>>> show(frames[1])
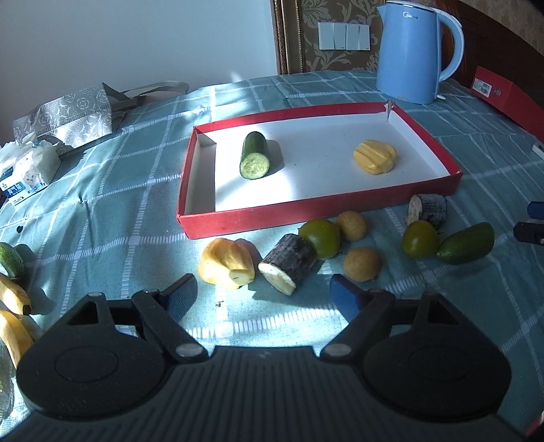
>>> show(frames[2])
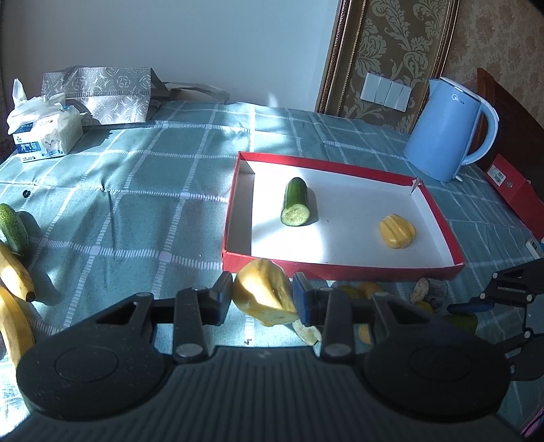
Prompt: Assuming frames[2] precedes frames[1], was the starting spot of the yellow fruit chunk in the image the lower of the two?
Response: yes

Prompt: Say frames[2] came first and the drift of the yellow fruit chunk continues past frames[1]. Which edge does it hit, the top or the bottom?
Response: the top

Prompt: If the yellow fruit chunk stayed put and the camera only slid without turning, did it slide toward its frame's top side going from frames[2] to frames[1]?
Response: no

